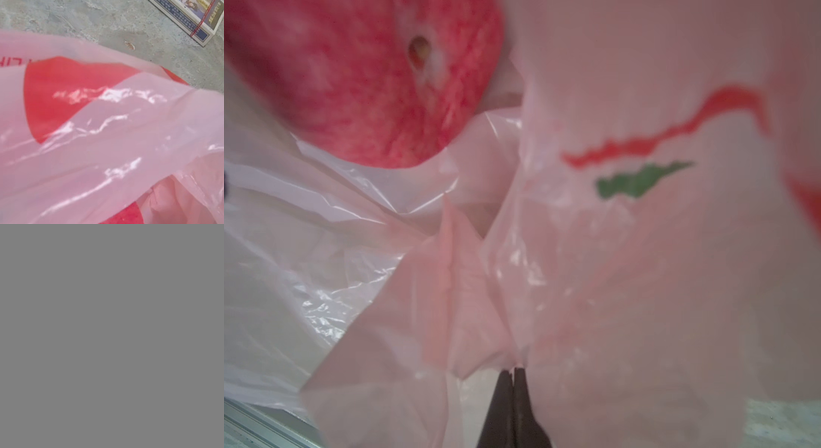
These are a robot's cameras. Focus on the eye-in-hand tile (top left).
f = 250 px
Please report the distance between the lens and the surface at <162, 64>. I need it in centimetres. 24.9 cm
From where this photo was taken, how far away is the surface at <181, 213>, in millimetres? 184 mm
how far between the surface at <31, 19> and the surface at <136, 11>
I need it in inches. 4.2 in
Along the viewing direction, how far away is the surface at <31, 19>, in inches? 8.5 in
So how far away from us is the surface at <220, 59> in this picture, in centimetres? 28.7 cm
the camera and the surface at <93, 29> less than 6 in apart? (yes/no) No
